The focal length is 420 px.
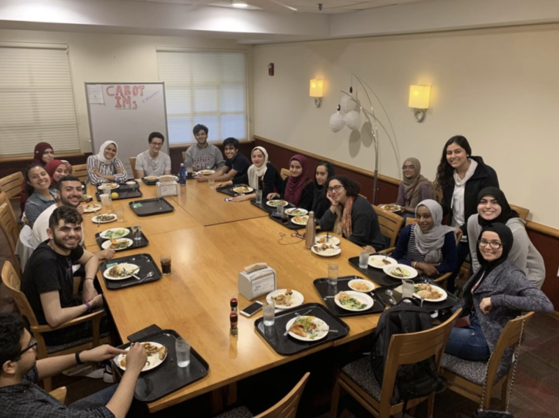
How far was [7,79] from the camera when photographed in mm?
6227

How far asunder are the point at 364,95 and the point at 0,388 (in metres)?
4.96

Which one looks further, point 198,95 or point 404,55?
point 198,95

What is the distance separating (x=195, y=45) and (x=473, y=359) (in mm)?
6741

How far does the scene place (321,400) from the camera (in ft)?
8.70

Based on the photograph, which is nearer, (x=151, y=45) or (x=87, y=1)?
(x=87, y=1)

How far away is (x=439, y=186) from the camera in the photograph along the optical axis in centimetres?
418

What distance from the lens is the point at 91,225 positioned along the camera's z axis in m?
3.59

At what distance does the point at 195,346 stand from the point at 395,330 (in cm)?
97

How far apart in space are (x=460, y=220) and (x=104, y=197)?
327 cm

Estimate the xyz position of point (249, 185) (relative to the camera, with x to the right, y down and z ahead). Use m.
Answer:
(-0.36, -0.29, 5.08)

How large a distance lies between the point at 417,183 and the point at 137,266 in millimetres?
3009

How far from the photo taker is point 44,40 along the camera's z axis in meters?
6.27

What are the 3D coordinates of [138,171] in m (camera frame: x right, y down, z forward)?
(-1.81, -0.49, 5.38)

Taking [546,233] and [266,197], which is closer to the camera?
[546,233]

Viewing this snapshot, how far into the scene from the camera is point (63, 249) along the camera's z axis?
2514mm

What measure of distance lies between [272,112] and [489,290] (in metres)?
5.85

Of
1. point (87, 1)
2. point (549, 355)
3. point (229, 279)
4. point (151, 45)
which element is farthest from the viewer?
point (151, 45)

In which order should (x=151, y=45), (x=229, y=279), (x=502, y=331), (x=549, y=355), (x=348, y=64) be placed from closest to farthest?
(x=502, y=331), (x=229, y=279), (x=549, y=355), (x=348, y=64), (x=151, y=45)

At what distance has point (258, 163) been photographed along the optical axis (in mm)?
4816

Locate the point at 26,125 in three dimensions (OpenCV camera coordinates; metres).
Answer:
(-3.95, -1.31, 6.54)

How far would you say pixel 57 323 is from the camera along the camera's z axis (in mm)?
2361

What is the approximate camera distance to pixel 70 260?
8.80ft
